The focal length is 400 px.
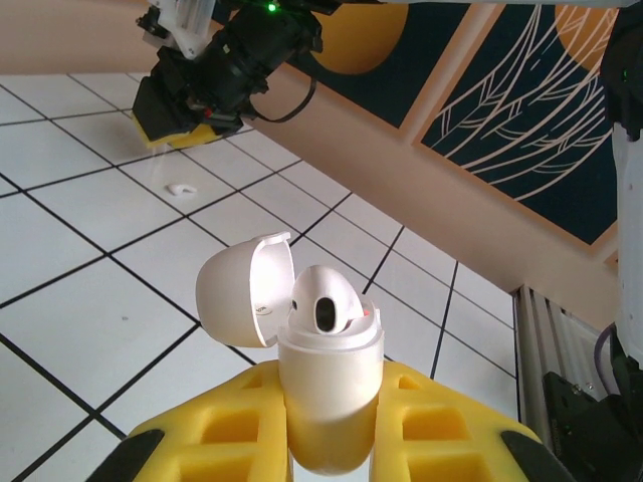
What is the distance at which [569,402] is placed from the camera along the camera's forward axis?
0.45m

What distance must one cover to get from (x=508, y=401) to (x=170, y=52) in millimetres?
478

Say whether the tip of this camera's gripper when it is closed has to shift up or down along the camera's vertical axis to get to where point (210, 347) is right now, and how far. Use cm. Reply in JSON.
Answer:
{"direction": "down", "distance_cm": 4.7}

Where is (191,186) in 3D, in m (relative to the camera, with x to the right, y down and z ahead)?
(-0.149, -0.066, 0.460)

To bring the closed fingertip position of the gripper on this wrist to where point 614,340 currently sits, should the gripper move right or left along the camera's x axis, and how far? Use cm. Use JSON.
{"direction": "right", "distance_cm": 26.9}

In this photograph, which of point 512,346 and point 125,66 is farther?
point 125,66

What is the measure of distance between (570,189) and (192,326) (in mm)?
571

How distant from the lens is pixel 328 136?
698 mm

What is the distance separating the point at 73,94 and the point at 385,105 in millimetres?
447

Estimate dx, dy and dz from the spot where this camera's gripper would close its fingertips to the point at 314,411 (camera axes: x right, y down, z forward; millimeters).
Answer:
(-2, -4, -23)

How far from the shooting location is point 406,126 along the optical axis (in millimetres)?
646

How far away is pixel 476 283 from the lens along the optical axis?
1.957 ft

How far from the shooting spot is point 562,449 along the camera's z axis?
1.263ft

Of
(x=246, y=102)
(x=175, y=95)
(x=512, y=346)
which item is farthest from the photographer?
(x=512, y=346)

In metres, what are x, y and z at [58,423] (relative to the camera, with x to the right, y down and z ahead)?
(-0.150, 0.103, 0.226)

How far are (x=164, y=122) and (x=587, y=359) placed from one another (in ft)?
2.05

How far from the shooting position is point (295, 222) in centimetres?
50.5

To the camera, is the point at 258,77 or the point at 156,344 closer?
the point at 156,344

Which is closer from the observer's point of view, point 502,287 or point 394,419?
point 394,419

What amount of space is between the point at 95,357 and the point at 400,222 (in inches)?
21.47

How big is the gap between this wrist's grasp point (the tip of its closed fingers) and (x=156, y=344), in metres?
0.23

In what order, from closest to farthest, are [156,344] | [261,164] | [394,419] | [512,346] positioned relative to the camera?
[394,419], [156,344], [512,346], [261,164]

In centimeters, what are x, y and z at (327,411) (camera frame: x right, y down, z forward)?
(0.1, 3.0, 7.1)

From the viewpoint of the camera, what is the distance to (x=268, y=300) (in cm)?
9.9

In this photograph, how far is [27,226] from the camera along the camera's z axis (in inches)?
12.61

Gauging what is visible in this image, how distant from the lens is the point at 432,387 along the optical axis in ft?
0.26
